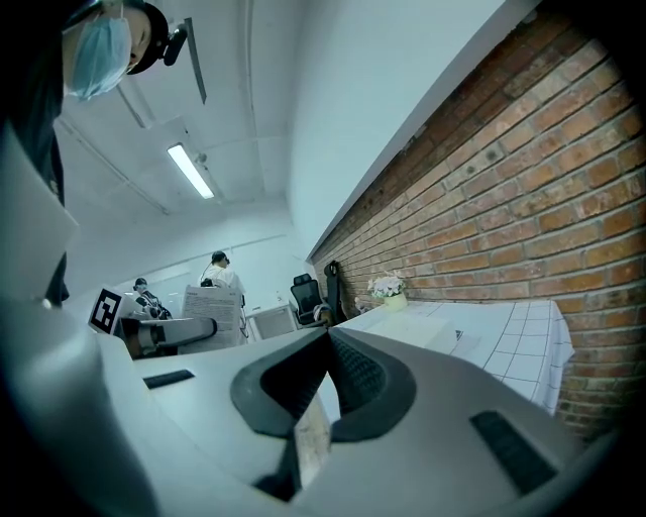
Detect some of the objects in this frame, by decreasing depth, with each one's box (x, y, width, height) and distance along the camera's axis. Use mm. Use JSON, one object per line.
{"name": "black office chair", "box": [291, 274, 32, 52], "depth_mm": 2875}
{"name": "black office chair", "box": [324, 261, 23, 63], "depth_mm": 1584}
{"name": "light green flower pot", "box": [384, 293, 24, 19], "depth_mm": 709}
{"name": "white flower bouquet", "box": [368, 272, 37, 26], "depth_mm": 702}

